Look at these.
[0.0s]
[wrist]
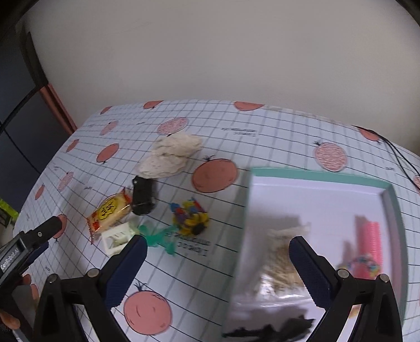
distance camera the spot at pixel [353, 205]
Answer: Roughly 0.171 metres from the viewpoint.
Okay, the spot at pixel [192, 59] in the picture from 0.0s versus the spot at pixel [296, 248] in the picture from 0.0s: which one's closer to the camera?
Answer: That's the spot at pixel [296, 248] in the picture from 0.0s.
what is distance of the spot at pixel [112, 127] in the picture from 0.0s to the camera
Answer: Around 0.464 metres.
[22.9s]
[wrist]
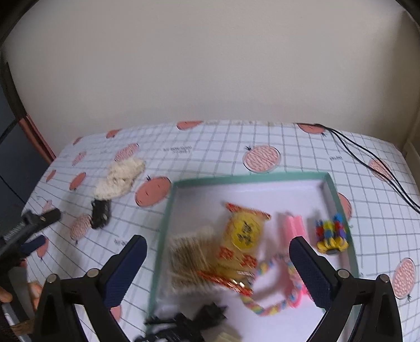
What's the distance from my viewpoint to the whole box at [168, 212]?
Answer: Around 0.222 metres.
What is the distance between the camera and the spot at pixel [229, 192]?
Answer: Estimated at 0.248 metres.
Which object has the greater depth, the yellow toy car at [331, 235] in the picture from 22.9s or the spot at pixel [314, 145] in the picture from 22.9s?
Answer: My answer is the spot at pixel [314, 145] in the picture from 22.9s.
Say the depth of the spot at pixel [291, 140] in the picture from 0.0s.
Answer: Somewhere near 0.273 metres.
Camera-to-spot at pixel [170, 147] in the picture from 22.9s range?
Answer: 0.367 metres from the camera.
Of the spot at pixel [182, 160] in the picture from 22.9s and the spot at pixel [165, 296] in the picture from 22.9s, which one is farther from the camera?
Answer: I think the spot at pixel [182, 160] in the picture from 22.9s.
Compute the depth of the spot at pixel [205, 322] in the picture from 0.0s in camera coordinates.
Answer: It's about 0.130 metres away.
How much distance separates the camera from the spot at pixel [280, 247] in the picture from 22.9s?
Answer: 0.178 metres.
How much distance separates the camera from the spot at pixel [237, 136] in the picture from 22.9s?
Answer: The depth is 0.344 metres.
